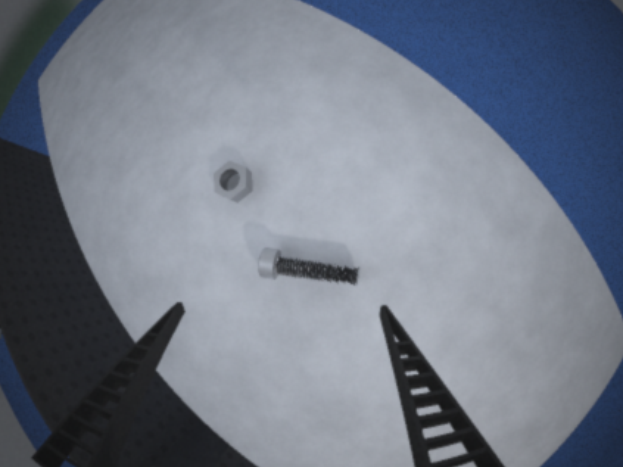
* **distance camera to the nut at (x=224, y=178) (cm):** 29
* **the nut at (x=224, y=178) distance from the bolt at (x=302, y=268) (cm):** 13
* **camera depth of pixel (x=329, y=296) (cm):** 27
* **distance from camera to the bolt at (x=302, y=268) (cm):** 25
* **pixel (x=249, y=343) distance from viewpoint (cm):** 28
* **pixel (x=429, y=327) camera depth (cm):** 25
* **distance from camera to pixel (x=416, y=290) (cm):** 26
